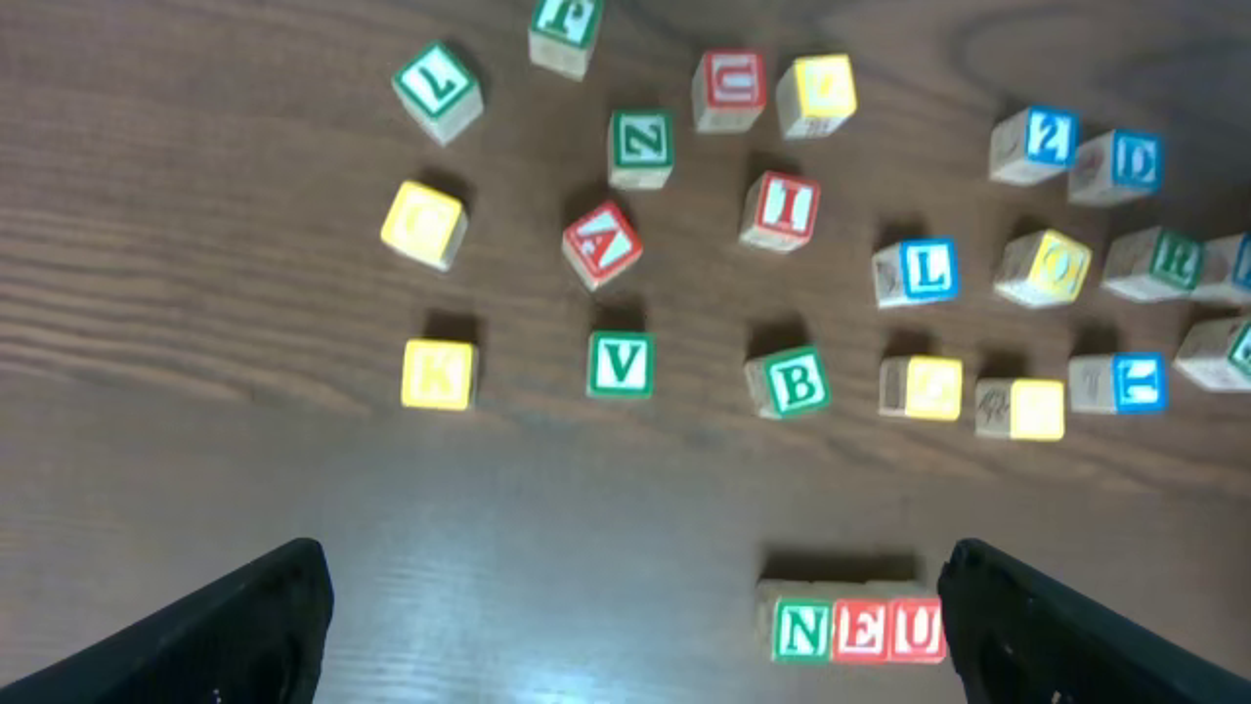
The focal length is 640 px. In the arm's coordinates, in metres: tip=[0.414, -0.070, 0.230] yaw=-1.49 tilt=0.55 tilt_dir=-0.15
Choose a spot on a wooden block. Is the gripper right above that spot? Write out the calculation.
Wooden block: at (818, 87)
Going straight down, the gripper lands at: (563, 454)
Gap right in the image ≈ 0.125 m
Gap up in the image ≈ 0.190 m
Image right, in the arm's axes = (cos(yaw), sin(yaw)) = (cos(-1.49), sin(-1.49)) = (0.081, -0.997)
Image up, in the arm's axes = (-sin(yaw), cos(yaw)) = (0.997, 0.081)
Move = gap right × image right + gap up × image up = 0.125 × (0.081, -0.997) + 0.190 × (0.997, 0.081) = (0.200, -0.109) m
New position = tip + move = (0.414, -0.070) + (0.200, -0.109) = (0.614, -0.179) m
Distance to move = √(0.200² + (-0.109)²) = 0.228 m
Lined up (within 0.02 m)? 0.228 ≥ 0.02, so no
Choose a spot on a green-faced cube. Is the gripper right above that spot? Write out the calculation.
Green-faced cube: at (640, 128)
Going straight down, the gripper lands at: (563, 454)
Gap right in the image ≈ 0.033 m
Gap up in the image ≈ 0.162 m
Image right, in the arm's axes = (cos(yaw), sin(yaw)) = (cos(-1.49), sin(-1.49)) = (0.081, -0.997)
Image up, in the arm's axes = (-sin(yaw), cos(yaw)) = (0.997, 0.081)
Move = gap right × image right + gap up × image up = 0.033 × (0.081, -0.997) + 0.162 × (0.997, 0.081) = (0.164, -0.020) m
New position = tip + move = (0.414, -0.070) + (0.164, -0.020) = (0.578, -0.090) m
Distance to move = √(0.164² + (-0.020)²) = 0.165 m
Lined up (within 0.02 m)? 0.165 ≥ 0.02, so no
